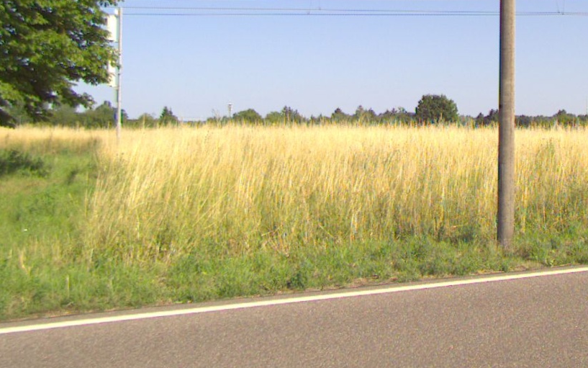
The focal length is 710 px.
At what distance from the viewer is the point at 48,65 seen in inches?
565

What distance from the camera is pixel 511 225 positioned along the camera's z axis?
9258mm

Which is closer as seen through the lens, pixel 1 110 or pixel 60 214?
pixel 60 214

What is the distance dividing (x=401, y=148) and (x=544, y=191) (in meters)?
3.04

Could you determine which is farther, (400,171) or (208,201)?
(400,171)

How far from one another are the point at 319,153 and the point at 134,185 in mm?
3214

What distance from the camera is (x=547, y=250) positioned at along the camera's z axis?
789 cm

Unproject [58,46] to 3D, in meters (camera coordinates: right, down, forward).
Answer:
(-3.92, -2.27, 12.68)

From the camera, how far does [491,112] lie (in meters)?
8.15

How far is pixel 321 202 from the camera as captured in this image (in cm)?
962

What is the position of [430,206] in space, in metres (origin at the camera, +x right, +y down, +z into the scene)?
(1.94, 0.31, 9.89)

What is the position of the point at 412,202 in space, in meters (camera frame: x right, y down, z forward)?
(1.63, 0.25, 9.61)

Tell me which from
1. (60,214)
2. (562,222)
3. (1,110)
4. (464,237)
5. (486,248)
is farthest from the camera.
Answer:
(1,110)

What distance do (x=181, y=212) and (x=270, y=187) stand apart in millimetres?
1652

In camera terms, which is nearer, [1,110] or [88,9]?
[88,9]

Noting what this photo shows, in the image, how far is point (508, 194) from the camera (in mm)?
10121

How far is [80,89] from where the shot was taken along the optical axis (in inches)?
575

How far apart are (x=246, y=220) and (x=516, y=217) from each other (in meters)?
3.70

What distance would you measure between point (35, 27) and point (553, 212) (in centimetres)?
906

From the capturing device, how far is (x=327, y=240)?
799cm

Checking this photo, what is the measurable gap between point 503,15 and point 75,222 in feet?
19.0

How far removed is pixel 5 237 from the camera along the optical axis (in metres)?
8.83

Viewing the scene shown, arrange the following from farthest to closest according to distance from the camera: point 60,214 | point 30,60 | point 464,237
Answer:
point 30,60, point 60,214, point 464,237
